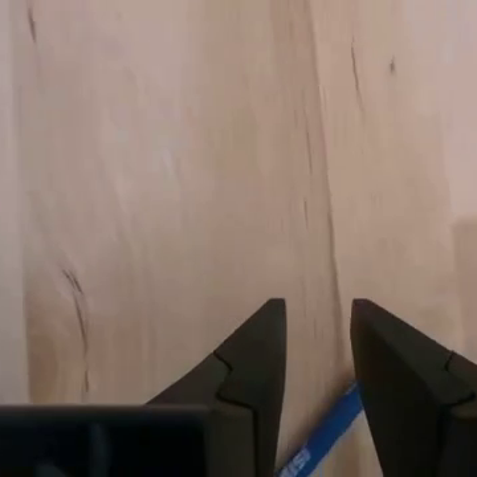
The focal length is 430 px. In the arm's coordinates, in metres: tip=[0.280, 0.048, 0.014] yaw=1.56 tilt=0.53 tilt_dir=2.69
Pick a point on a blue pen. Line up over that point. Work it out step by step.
Blue pen: pixel (345, 411)
Spot straight below the gripper: (296, 310)
Error right in the picture ~ 0.016 m
Error up in the picture ~ -0.032 m
Picture right, in the arm's axes = (cos(yaw), sin(yaw)) = (cos(1.56), sin(1.56)) = (0.011, 1.000)
Picture up, in the arm's axes = (-sin(yaw), cos(yaw)) = (-1.000, 0.011)
Move = error right * picture right + error up * picture up = 0.016 * (0.011, 1.000) + (-0.032) * (-1.000, 0.011) = (0.032, 0.016) m
New position = tip + move = (0.280, 0.048) + (0.032, 0.016) = (0.312, 0.064) m
Length of the move = sqrt(0.032**2 + 0.016**2) = 0.036 m
Lined up already (within 0.02 m)? 0.036 >= 0.02, so no
